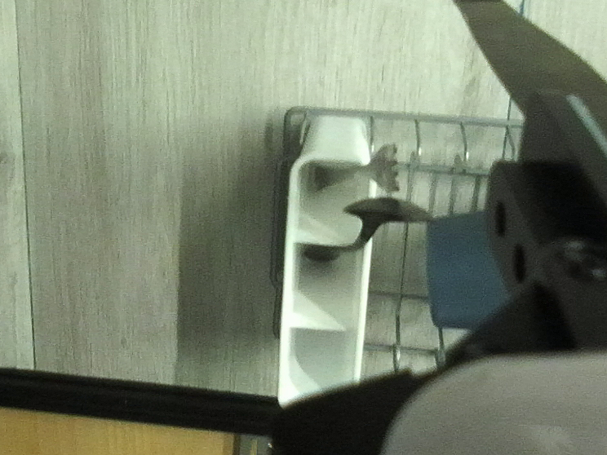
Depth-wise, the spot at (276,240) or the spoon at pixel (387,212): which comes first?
The spoon at pixel (387,212) is nearer.

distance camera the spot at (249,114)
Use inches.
The spot at (249,114) sits about 21.9 in away.

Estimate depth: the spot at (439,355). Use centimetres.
60.9 cm, roughly.

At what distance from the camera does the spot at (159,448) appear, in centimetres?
Close to 66.8 cm.

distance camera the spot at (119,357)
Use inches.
Looks like 25.1 in.

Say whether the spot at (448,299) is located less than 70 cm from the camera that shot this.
yes

